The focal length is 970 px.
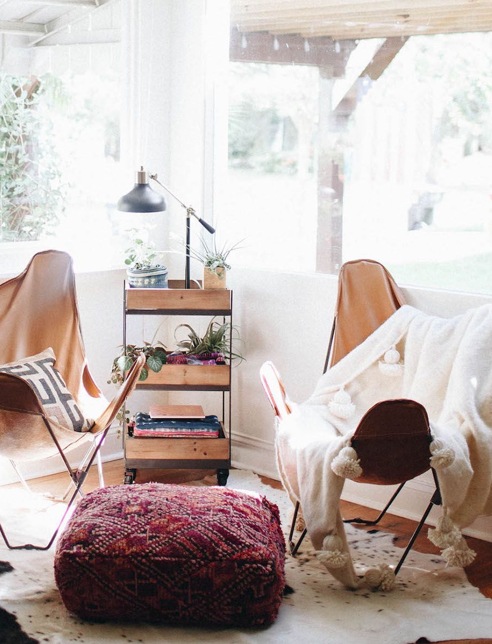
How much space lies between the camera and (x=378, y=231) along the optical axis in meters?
4.09

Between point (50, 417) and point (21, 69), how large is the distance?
1629mm

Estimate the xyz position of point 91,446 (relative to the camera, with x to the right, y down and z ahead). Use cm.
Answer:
(-65, 52, 406)

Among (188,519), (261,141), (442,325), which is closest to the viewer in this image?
(188,519)

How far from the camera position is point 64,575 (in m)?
2.87

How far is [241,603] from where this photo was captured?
9.42 feet

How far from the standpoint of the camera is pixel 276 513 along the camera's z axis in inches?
131

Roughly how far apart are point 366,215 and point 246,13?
3.67 ft

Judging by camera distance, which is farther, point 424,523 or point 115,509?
point 424,523

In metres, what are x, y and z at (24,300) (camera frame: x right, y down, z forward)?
(-0.91, -0.09, 3.95)

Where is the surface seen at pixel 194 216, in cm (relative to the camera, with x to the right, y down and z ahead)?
(-22, -46, 422)

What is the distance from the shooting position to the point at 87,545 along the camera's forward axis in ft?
9.43

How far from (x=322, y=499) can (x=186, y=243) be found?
1434 millimetres

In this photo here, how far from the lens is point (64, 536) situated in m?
2.95

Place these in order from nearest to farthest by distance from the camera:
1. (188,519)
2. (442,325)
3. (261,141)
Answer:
(188,519) → (442,325) → (261,141)

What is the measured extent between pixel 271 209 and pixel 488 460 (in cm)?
168

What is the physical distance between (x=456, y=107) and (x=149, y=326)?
5.78 ft

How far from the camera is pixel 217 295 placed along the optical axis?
13.5 ft

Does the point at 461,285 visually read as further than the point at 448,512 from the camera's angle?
Yes

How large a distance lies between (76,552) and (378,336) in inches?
58.4

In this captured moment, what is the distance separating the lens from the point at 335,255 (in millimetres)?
4233

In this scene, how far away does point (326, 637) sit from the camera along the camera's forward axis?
9.45ft

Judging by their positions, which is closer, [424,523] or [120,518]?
[120,518]
